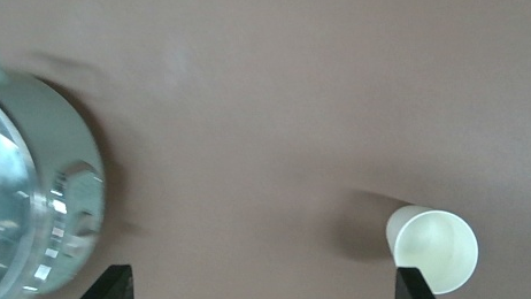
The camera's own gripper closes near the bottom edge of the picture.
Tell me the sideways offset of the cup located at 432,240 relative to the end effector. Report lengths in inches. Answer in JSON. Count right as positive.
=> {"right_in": 5.7}
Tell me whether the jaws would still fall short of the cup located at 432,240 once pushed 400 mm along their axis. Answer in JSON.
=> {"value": false}
